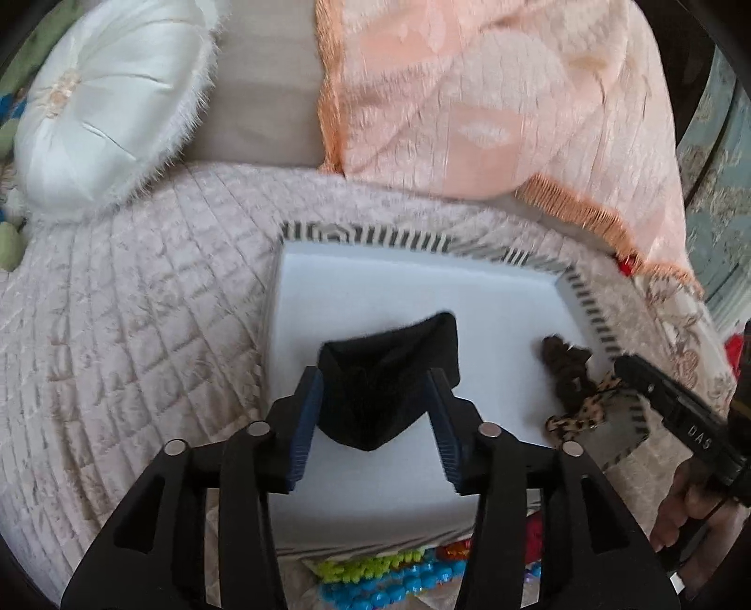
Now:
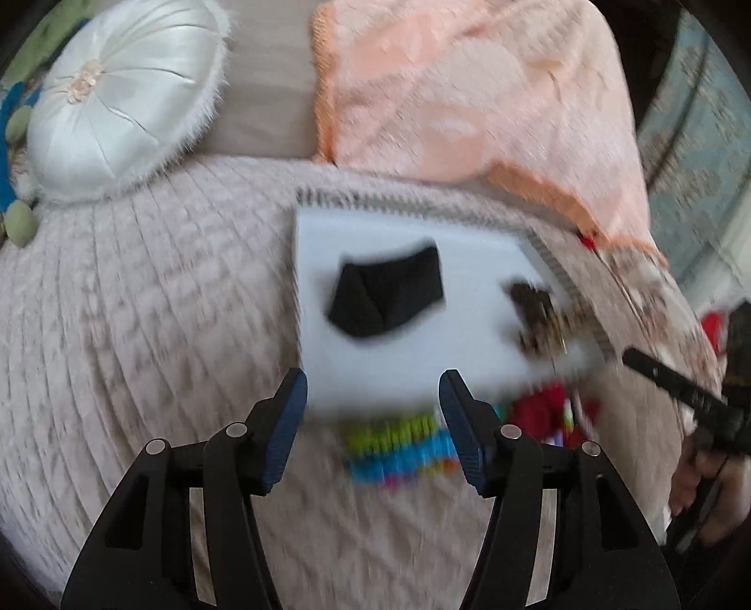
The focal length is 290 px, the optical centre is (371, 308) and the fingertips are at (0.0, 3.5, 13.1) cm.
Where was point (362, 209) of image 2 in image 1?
[364, 244]
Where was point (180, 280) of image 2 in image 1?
[145, 338]
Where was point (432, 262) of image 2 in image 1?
[446, 335]
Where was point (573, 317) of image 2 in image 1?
[609, 388]
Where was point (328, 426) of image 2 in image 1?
[298, 554]
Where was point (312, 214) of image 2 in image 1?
[301, 251]
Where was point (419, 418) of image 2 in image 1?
[402, 553]
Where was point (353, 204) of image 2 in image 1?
[353, 238]
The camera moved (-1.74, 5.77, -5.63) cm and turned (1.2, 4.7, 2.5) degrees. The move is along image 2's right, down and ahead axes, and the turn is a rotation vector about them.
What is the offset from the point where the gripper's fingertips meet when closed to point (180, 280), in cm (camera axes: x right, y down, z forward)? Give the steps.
Match in image 1: (145, 338)
Lens distortion: too large to triangulate
Estimated depth ≈ 21.0 cm
Right of the camera ≈ -16.5 cm
Down from the camera ≈ -2.4 cm
From the fingertips = (right, down, depth) - fingertips = (-16.5, -2.4, 21.0) - (0.0, 3.5, 13.1) = (-16.5, -5.9, 7.9) cm
Between the fingers? no
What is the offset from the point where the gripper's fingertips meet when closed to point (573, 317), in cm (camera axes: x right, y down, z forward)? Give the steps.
Match in image 1: (609, 388)
Lens distortion: too large to triangulate
Estimated depth ≈ 26.6 cm
Right of the camera ≈ 22.4 cm
Down from the camera ≈ 1.1 cm
From the fingertips = (right, down, depth) - fingertips = (22.4, 1.1, 26.6) - (0.0, 3.5, 13.1) = (22.4, -2.4, 13.5) cm
Between the fingers? no
